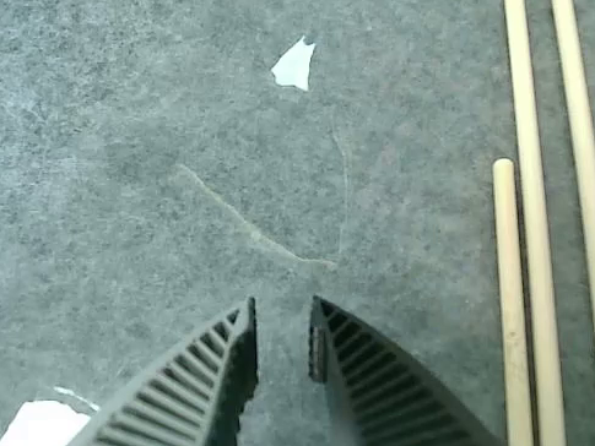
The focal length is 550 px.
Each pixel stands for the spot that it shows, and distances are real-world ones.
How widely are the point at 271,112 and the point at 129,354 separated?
8.4cm

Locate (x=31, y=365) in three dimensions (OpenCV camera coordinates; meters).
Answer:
(-0.074, 0.040, 0.156)

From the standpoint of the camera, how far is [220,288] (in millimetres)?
160

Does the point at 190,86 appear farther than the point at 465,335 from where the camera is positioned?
Yes

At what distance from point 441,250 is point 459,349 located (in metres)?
0.028

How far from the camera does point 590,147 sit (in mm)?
163

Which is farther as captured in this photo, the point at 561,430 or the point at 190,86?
the point at 190,86

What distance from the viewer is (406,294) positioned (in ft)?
0.515

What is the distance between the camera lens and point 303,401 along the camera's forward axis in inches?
5.90

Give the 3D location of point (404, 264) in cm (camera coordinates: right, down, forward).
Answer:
(3.1, 1.2, 16.0)

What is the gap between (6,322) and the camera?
16.0 cm

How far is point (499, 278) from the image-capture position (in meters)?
0.155

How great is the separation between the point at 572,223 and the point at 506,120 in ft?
0.120

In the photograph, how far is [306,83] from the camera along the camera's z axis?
17.7cm

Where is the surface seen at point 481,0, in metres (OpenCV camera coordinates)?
(0.061, -0.073, 0.183)

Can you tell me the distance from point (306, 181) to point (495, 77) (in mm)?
69

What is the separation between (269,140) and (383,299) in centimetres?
6.0

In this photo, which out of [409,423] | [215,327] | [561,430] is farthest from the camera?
[561,430]

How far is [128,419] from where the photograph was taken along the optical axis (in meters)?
0.091

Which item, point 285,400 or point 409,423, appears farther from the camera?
point 285,400

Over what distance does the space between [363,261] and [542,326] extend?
5.1 centimetres

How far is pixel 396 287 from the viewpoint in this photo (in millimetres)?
158

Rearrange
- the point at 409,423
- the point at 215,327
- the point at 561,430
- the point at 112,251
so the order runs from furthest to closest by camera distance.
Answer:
1. the point at 112,251
2. the point at 561,430
3. the point at 215,327
4. the point at 409,423
